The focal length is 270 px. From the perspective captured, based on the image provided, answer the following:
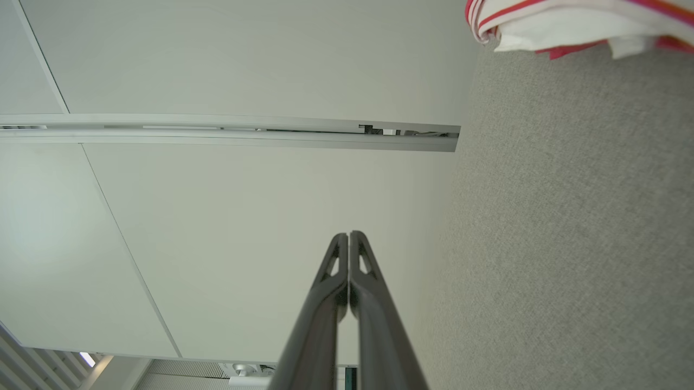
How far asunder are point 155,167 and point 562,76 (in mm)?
856

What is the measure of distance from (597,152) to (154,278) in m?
1.103

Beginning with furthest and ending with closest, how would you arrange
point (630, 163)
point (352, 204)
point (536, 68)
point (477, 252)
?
1. point (352, 204)
2. point (477, 252)
3. point (536, 68)
4. point (630, 163)

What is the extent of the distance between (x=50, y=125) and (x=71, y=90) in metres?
0.126

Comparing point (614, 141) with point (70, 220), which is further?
point (70, 220)

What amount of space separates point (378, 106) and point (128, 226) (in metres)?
0.809

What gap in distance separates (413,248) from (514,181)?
59.2cm

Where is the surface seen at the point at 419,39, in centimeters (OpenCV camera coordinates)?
(15.4, -37.2, 56.6)

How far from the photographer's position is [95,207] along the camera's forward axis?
2.511 ft

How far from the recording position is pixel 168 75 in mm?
612

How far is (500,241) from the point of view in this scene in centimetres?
24.2

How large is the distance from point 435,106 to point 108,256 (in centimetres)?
107.6

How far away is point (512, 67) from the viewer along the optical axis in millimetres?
239

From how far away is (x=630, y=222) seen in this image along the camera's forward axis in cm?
13.0

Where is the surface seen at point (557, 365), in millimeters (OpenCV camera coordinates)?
(138, 101, 170)

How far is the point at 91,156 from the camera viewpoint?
0.701 m

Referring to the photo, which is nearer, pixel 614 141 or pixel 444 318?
pixel 614 141

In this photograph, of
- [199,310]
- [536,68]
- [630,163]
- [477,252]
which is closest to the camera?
[630,163]

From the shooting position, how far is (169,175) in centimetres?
72.2

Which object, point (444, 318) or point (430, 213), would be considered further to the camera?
point (430, 213)

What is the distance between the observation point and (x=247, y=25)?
564mm

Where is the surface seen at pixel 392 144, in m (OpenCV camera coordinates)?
(0.113, -0.174, 0.673)

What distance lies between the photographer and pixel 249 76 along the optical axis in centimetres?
60.9
